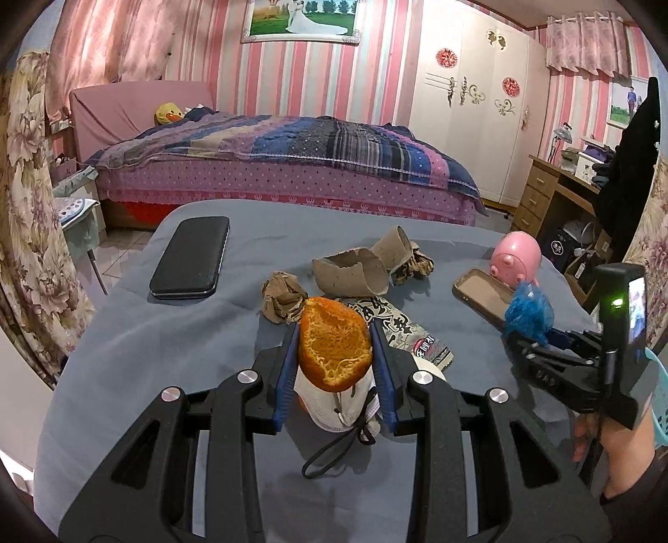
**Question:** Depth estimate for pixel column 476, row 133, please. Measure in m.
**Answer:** About 1.99 m

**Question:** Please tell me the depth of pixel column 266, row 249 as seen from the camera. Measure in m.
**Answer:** About 0.32 m

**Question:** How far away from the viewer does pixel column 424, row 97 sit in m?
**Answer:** About 1.86 m

